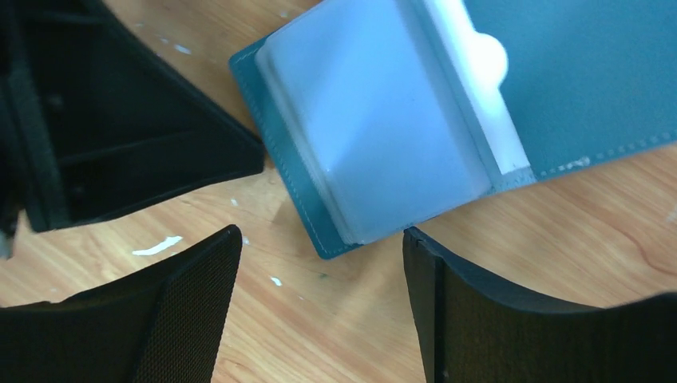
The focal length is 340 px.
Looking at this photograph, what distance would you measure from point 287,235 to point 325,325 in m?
0.052

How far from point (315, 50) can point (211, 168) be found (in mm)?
65

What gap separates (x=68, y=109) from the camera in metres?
0.105

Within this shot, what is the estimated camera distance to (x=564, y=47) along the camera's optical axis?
12.5 cm

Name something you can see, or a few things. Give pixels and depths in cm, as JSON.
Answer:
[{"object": "pale credit cards", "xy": [368, 136], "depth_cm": 14.0}, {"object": "card holder", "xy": [575, 72], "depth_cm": 12.6}]

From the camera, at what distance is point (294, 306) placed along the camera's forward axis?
0.181 m

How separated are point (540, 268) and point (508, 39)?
0.099m

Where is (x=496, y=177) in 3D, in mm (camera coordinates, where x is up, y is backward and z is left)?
(5, -141, -67)

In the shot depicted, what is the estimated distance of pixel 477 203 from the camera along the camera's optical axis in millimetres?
153

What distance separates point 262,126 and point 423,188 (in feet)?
0.254

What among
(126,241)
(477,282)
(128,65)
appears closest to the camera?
(477,282)

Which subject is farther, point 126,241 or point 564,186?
point 126,241

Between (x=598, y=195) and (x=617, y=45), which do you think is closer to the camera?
(x=617, y=45)

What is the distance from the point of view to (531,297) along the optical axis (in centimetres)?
7.4

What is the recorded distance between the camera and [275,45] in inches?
5.56

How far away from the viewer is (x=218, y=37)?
16.3 cm

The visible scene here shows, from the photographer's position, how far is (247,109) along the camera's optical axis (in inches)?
6.56

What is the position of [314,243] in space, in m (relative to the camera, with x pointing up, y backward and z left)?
(-0.026, -0.166, 0.010)
